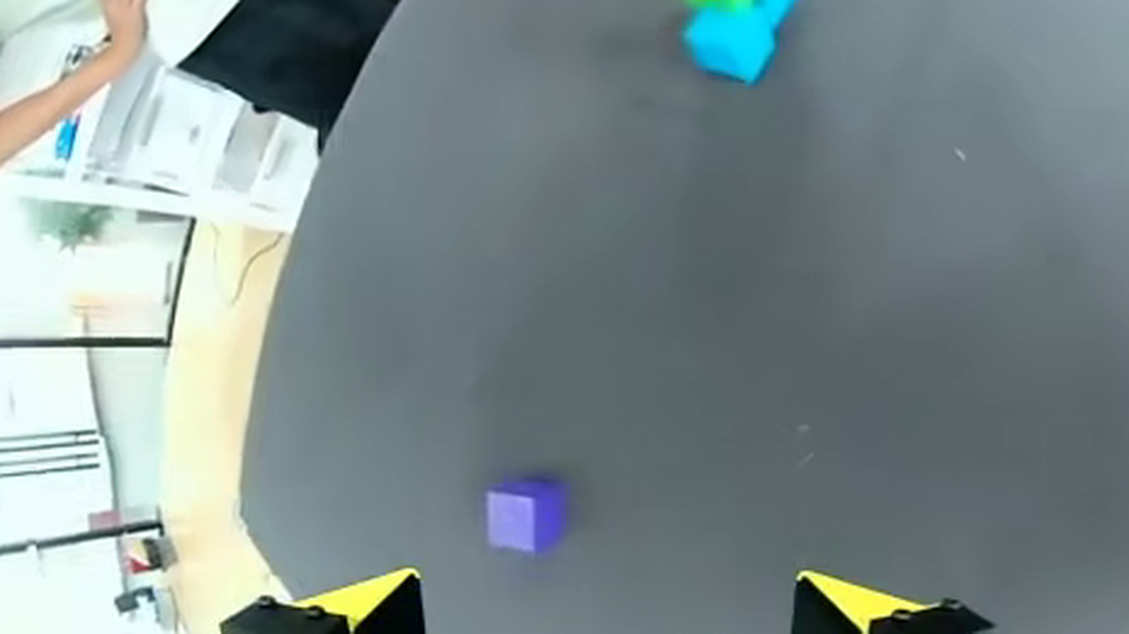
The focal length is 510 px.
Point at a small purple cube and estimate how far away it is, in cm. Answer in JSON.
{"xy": [528, 504], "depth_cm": 24.3}
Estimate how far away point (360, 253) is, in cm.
34.2
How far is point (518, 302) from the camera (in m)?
0.279
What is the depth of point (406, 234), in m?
0.319
